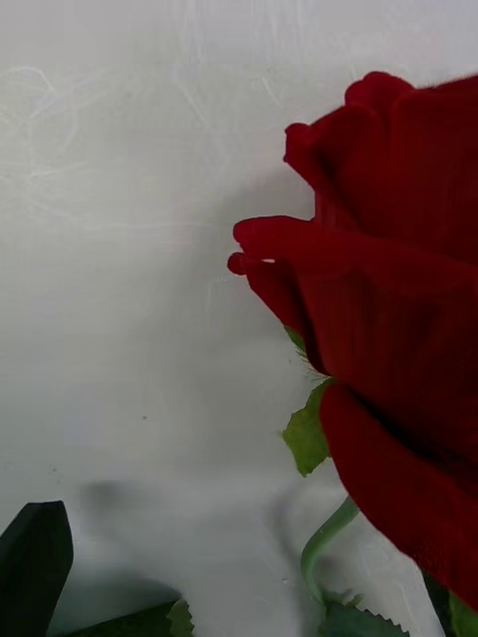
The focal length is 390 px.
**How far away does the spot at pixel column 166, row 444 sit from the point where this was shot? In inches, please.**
4.4 inches

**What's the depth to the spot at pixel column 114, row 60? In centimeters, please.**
8.8 centimeters

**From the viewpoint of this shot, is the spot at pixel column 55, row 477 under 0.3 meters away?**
yes

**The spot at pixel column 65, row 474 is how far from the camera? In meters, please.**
0.112 meters

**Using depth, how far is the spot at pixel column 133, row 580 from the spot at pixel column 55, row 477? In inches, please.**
1.7 inches

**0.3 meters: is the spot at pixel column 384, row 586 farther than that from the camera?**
no

